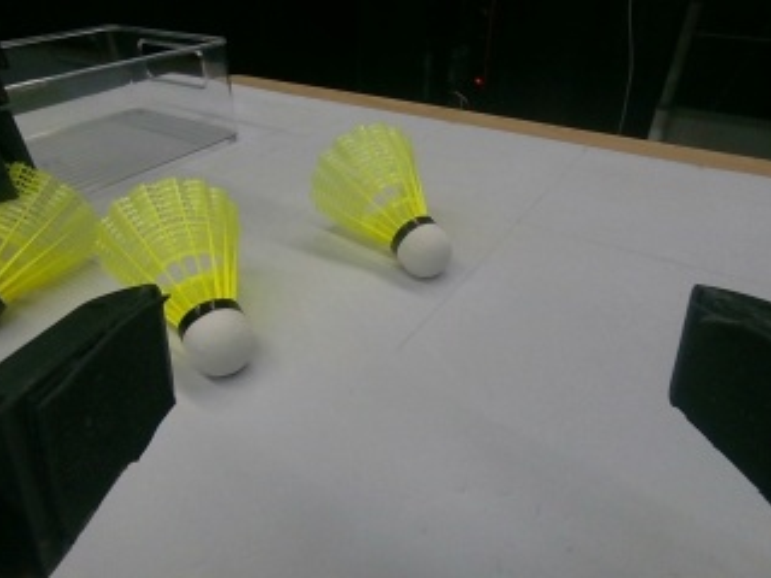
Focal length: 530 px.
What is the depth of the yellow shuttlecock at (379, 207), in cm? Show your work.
Physical size ~ 4.6 cm
Edge pixels: (340, 223), (423, 190)
Size in pixels = sqrt((423 - 340)**2 + (223 - 190)**2) = 89 px
Distance = focal length * physical size / size in pixels = 530 * 4.6 / 89 = 27.4 cm
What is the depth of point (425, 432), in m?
0.18
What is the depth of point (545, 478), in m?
0.17
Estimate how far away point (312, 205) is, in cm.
33.0
